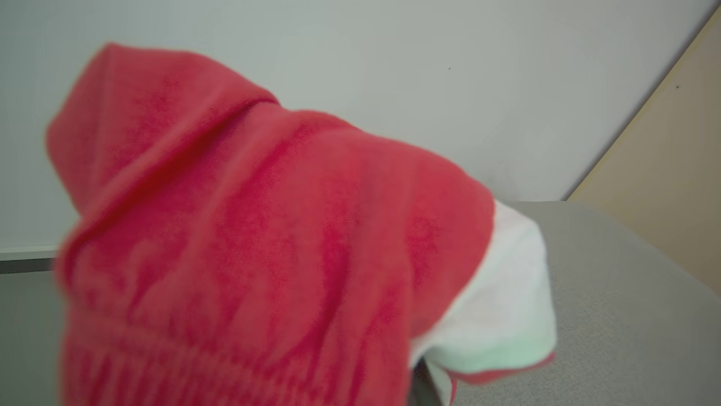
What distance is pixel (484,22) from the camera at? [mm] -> About 446 mm
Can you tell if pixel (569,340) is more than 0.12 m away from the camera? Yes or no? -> Yes
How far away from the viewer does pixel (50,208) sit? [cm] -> About 39.7 cm
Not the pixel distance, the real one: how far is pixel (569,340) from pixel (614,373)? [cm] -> About 4.8 cm
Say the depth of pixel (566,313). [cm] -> About 31.6 cm
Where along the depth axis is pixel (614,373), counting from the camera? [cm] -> About 26.0 cm
